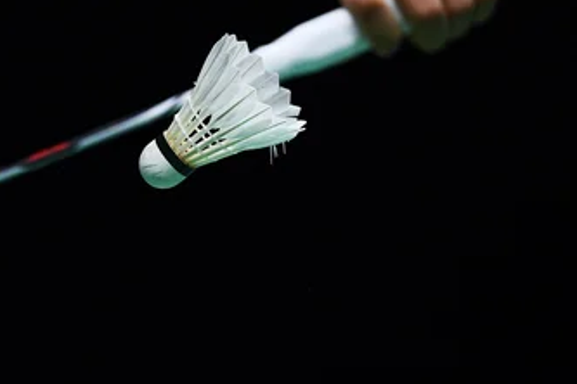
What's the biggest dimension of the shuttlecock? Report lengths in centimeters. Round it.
close to 9 centimetres
